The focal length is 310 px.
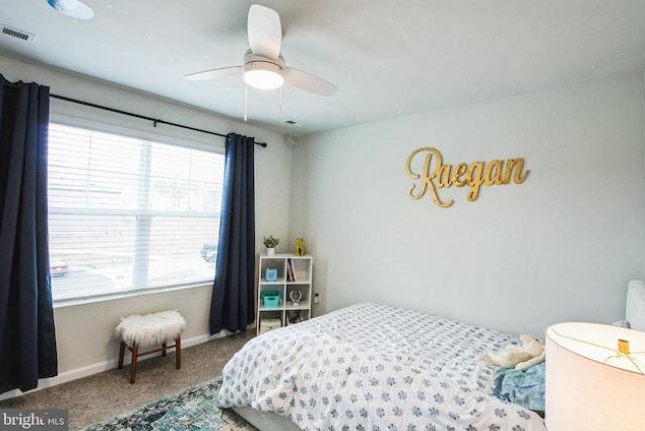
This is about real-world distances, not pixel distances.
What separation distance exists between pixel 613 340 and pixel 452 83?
1.99 metres

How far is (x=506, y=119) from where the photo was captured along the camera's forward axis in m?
2.55

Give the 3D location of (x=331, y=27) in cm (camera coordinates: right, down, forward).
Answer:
(5, -104, 169)

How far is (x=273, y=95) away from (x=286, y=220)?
73.0 inches

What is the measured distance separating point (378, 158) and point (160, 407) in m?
2.91

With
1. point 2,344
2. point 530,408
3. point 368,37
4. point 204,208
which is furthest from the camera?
point 204,208

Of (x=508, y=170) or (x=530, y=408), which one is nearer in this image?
(x=530, y=408)

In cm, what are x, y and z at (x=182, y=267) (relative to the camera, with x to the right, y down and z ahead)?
(-146, 55, 319)

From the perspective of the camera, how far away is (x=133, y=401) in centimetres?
223

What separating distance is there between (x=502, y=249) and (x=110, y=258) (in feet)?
11.1

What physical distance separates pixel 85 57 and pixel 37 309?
1.83 meters

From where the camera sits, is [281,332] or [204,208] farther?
[204,208]

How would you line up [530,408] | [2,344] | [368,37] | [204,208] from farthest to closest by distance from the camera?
1. [204,208]
2. [2,344]
3. [368,37]
4. [530,408]

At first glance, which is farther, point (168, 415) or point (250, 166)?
point (250, 166)

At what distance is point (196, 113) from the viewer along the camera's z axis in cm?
325

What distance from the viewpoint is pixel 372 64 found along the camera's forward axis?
6.88 ft

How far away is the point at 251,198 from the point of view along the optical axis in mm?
3585

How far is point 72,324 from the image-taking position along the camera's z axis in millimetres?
2476

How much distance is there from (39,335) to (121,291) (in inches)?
23.9

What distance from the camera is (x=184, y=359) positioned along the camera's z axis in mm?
2927

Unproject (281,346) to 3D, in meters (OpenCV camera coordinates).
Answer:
(-0.27, 0.86, 2.02)

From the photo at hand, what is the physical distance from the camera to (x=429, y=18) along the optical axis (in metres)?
1.58

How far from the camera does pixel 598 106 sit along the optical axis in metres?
2.19
